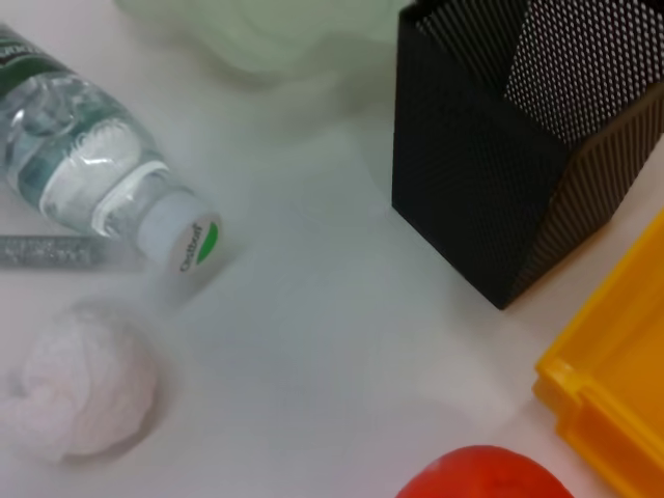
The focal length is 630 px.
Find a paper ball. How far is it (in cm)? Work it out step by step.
Position in the image: (79, 399)
Edge pixels: (28, 354), (139, 428)
Apparent span = √((139 − 28)² + (428 − 354)²) = 133 px
Actual span ≈ 4.8 cm
Depth = focal length × actual span ÷ apparent span = 630 × 4.8 ÷ 133 = 22.7 cm
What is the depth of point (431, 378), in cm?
25.4
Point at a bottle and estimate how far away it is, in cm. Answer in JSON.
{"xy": [89, 165], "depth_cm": 25.6}
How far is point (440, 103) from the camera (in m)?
0.20
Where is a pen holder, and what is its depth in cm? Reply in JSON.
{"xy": [488, 155], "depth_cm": 20.0}
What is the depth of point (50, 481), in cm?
24.3
